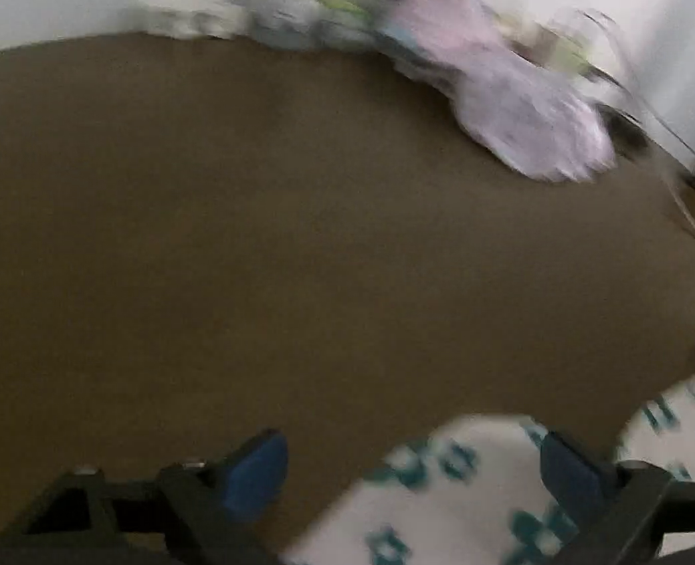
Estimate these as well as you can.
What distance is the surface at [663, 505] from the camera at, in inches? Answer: 2.7in
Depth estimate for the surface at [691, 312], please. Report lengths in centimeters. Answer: 29.3cm
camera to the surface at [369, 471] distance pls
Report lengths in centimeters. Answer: 15.8cm
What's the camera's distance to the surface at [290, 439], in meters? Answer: 0.160m
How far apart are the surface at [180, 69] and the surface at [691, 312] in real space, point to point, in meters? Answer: 0.428m
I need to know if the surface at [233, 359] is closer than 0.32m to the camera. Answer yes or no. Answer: Yes
